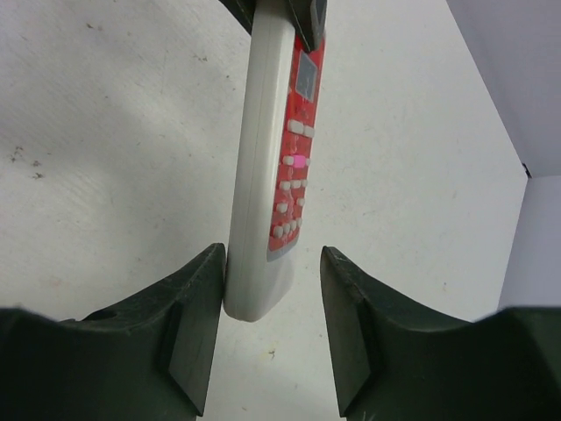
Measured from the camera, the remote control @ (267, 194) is 12 centimetres away.
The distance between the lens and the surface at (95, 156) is 23 centimetres.
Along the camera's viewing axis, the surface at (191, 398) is 9 centimetres out.
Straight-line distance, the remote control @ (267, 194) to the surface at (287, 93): 4 centimetres.
